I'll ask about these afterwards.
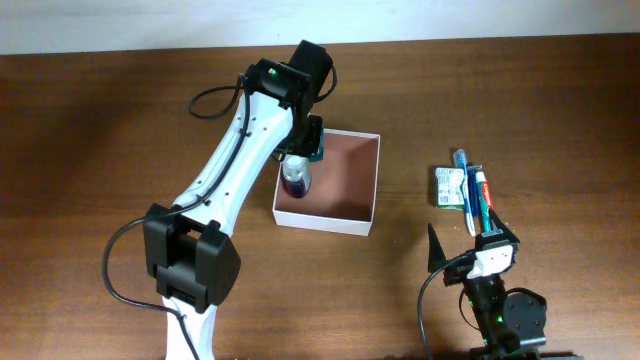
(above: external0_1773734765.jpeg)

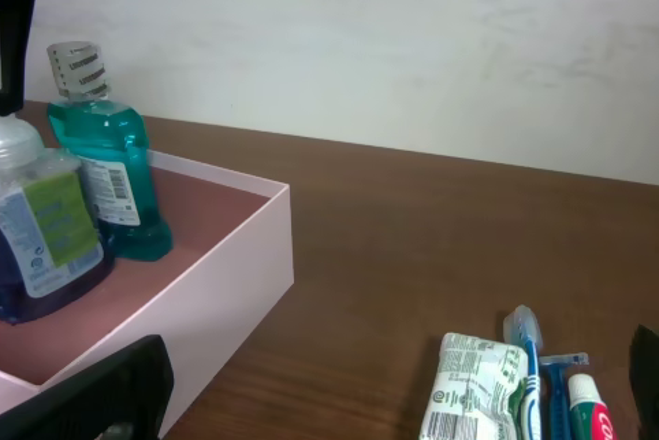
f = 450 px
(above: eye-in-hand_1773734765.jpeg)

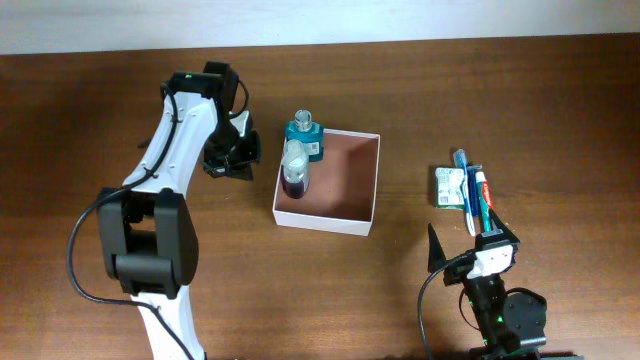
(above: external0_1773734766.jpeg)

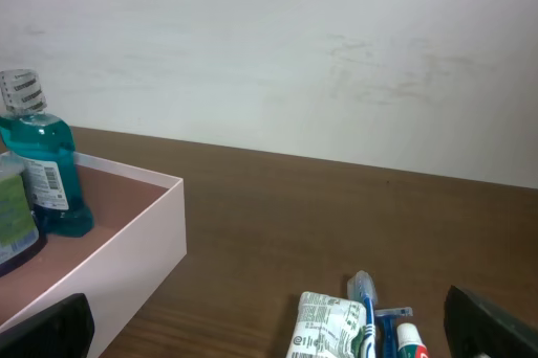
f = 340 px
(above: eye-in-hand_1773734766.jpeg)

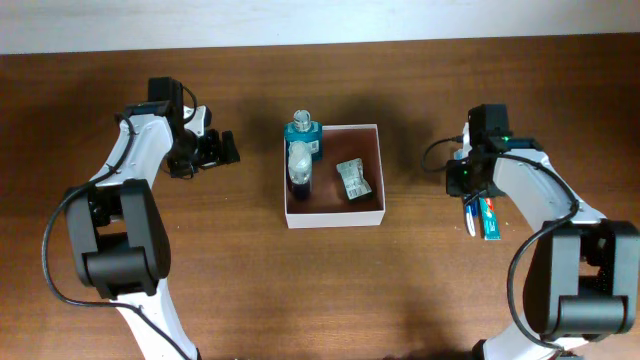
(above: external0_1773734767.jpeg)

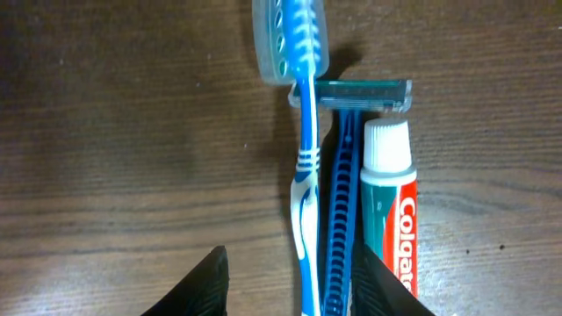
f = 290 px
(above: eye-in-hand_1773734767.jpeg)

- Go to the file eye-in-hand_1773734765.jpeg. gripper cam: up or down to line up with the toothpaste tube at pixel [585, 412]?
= down
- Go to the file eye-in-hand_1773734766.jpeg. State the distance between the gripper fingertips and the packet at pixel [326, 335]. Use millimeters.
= 179
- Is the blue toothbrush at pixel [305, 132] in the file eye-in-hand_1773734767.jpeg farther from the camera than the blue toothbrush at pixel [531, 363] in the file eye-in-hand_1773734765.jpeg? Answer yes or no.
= no
